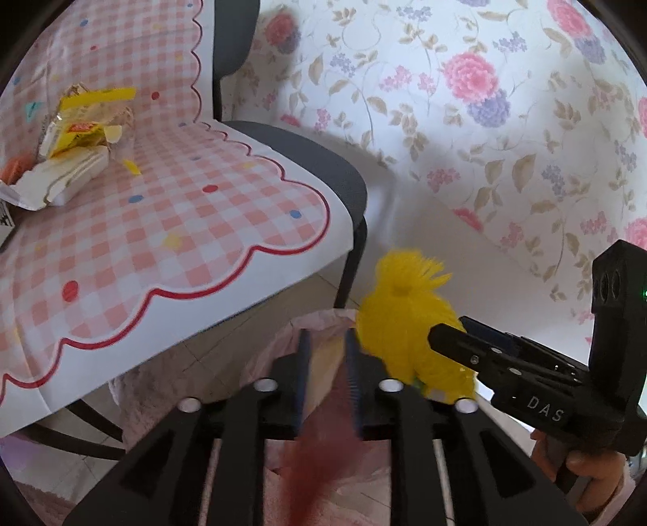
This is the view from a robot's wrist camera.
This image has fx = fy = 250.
distance from camera to the spot at 434,77 in inches?
12.8
how much further back is the spot at 282,189 compared to the spot at 184,200
Report lengths in inches.
1.5
How far is the spot at 199,122 from me, looking through this camera in inches?
13.2
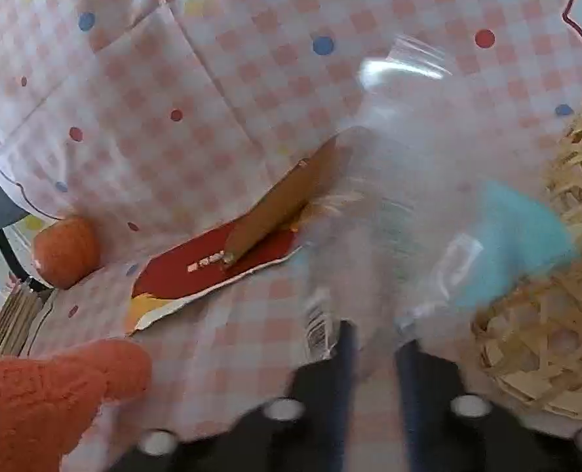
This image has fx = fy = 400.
distance from camera to the spot at 122,168 in inches?
13.0
how much further back is the spot at 243,143 compared to the spot at 384,391
Report lengths in inches.
6.6
How far is the spot at 96,87 from me, looking through this camera in inches?
11.2
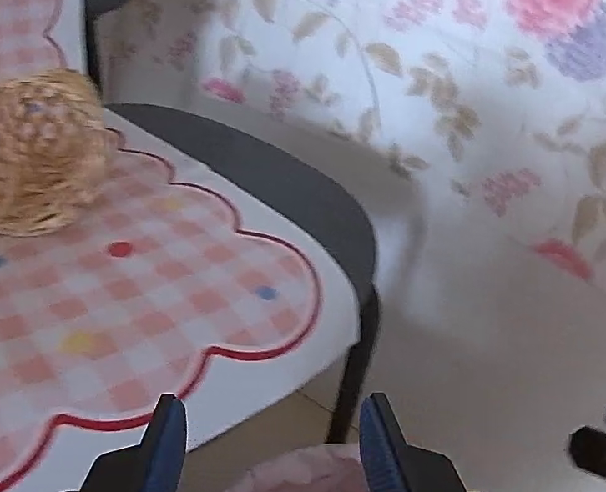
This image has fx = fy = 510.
distance from camera to the spot at 409,487 in inches?
3.3
how much further back is the spot at 432,280 compared to the spot at 3,32
Report lengths in inches.
9.5
How far is the spot at 528,12 from me, looking through this camera in inches?
18.0
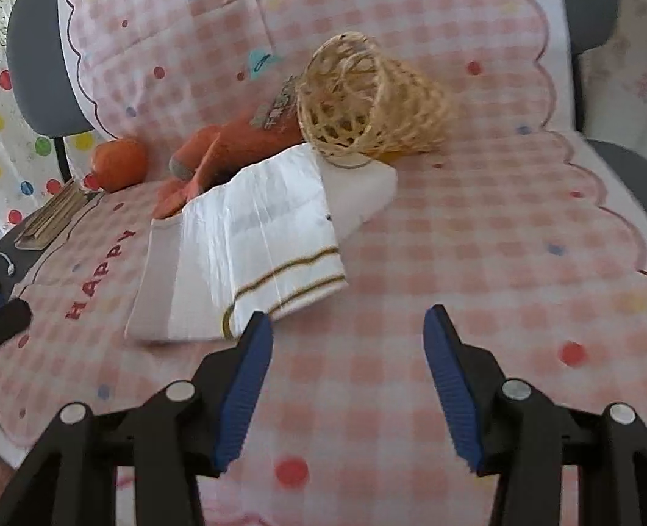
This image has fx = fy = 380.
distance from camera to the spot at 216,252 in inches?
9.2
how much further back is the spot at 266,487 compared to the spot at 570,451
Report lengths in inches.
3.4
How far is the spot at 507,288 from me, looking through this camera in inches?
7.9
